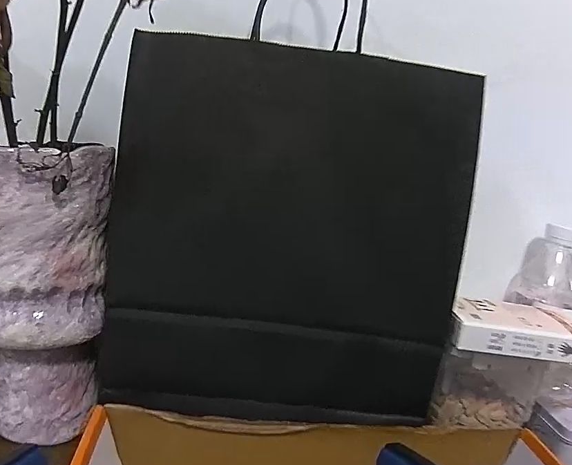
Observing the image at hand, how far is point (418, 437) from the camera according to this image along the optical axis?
34.9 centimetres

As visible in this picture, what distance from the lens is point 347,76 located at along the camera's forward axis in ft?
1.147

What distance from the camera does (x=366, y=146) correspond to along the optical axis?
354 millimetres

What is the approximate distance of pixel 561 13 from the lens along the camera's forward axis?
1.531ft

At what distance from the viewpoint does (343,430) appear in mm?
340

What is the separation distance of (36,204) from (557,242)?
18.35 inches

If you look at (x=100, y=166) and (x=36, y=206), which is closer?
(x=36, y=206)

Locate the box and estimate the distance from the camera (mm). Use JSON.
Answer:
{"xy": [145, 450], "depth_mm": 325}

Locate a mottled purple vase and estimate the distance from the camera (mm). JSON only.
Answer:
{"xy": [35, 289], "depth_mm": 327}

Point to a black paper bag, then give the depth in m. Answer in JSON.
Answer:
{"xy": [291, 220], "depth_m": 0.359}

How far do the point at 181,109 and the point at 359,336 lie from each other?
0.204 m

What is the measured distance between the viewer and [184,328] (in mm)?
359

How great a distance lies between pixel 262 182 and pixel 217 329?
108 mm

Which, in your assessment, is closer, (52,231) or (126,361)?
(52,231)

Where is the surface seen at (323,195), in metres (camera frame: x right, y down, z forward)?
(0.026, -0.026, 0.358)

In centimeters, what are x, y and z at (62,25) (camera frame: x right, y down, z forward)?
(-13.2, -13.5, 28.2)

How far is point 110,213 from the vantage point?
13.63 inches

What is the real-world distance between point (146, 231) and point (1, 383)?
6.84 inches

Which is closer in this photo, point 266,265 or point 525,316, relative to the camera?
point 266,265

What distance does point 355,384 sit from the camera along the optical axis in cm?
37.4
